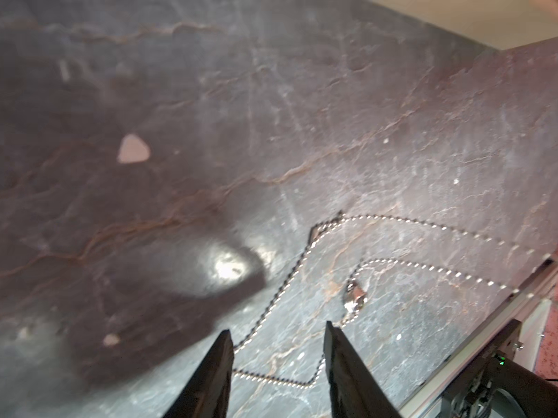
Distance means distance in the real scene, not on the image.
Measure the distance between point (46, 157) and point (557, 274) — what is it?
724 millimetres

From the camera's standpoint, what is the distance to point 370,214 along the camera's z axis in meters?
0.14

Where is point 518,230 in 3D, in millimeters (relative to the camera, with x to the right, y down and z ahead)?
(296, 25, 288)

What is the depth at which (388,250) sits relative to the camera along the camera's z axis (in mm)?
158

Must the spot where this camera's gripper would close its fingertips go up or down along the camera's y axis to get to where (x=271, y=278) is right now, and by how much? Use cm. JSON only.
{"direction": "up", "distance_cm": 1.8}

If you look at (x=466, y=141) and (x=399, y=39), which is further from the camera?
(x=466, y=141)

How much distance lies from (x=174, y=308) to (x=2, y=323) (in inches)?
1.83

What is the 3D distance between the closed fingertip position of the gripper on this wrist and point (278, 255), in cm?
3.4

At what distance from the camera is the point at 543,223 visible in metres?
0.34

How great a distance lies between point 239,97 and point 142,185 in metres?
0.05

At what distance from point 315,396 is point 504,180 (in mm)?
263

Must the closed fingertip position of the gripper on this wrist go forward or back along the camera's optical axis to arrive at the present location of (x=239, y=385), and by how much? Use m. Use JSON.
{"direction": "forward", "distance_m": 0.022}

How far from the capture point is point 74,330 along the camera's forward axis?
78 mm

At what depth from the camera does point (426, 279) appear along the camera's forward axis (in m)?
0.19

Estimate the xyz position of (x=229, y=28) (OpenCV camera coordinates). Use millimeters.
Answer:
(-17, -60, 83)

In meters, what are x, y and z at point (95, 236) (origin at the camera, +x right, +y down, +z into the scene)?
(-0.059, 0.008, 0.076)

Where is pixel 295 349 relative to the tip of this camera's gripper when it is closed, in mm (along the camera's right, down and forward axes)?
(9, 24, 37)

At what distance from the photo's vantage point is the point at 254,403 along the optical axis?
12.5cm

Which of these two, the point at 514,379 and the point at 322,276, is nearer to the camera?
the point at 322,276

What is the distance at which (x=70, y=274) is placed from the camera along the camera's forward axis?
0.245ft

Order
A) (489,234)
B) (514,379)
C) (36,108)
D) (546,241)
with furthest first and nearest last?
(546,241), (514,379), (489,234), (36,108)

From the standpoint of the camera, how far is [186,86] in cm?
8.0

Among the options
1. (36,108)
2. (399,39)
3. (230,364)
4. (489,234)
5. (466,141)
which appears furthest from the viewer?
(489,234)

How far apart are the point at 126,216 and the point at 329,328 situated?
0.278 ft

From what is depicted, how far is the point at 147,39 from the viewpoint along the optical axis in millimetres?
73
